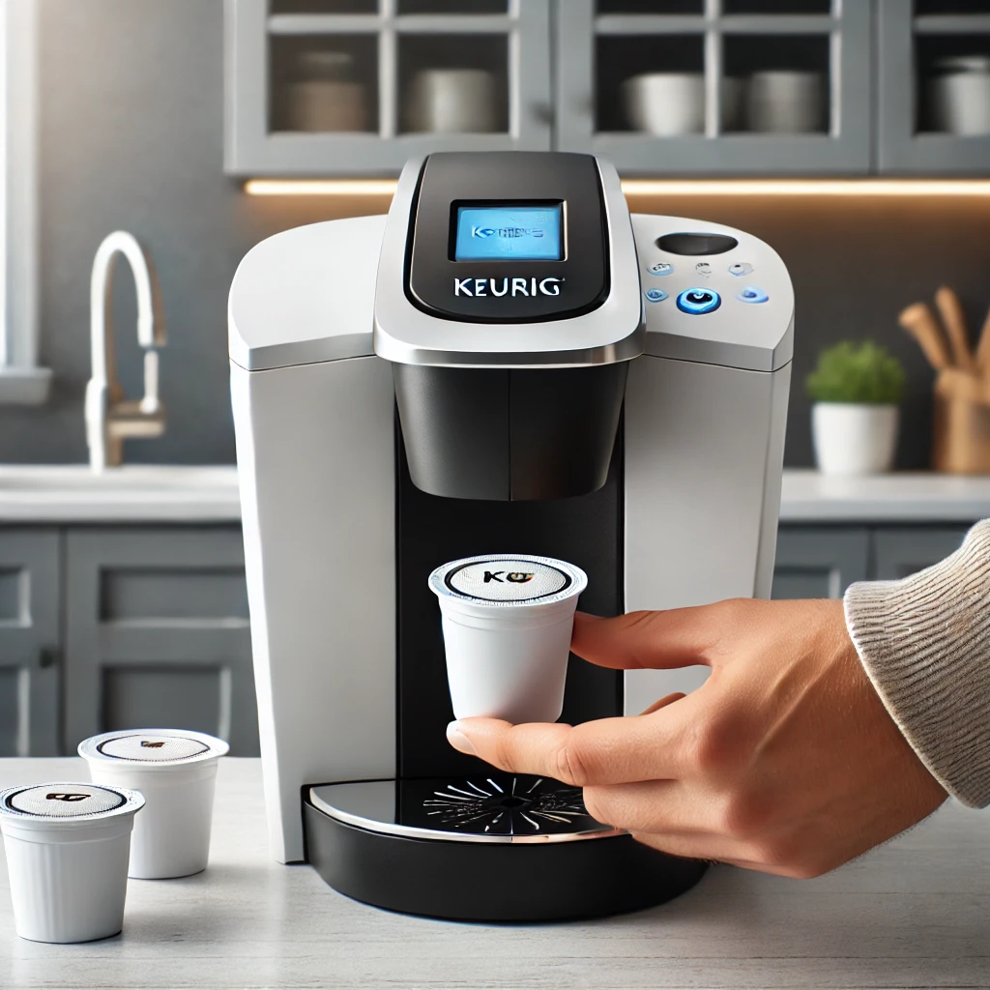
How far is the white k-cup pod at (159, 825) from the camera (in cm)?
65.8
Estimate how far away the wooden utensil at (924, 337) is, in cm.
238.1
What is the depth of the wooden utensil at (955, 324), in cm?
239.5
